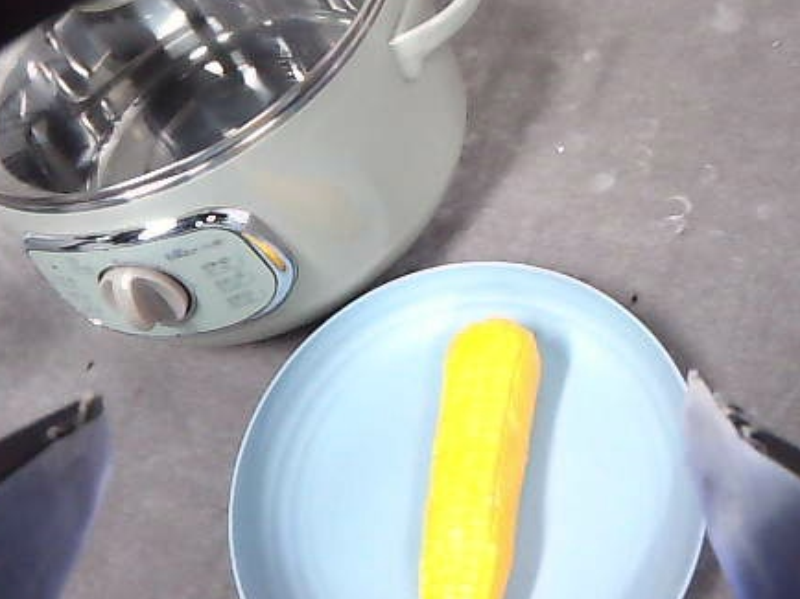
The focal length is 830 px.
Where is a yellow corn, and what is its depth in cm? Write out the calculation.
Location: (493, 360)
Edges: (429, 476), (520, 488)
Size in pixels = √((520 − 429)² + (488 − 476)²) = 92 px
Physical size ≈ 3.7 cm
Depth = focal length × physical size / size in pixels = 830 × 3.7 / 92 = 33.4 cm
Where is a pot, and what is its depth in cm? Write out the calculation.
Location: (305, 153)
Edges: (91, 0), (423, 230)
Size in pixels = √((423 − 91)² + (230 − 0)²) = 404 px
Physical size ≈ 18.4 cm
Depth = focal length × physical size / size in pixels = 830 × 18.4 / 404 = 37.8 cm
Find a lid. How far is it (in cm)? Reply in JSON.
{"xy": [174, 67], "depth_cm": 49.8}
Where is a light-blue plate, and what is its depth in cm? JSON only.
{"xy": [334, 461], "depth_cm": 38.1}
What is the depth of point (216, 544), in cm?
38.4
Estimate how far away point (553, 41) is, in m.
0.504
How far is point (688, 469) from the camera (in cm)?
32.5
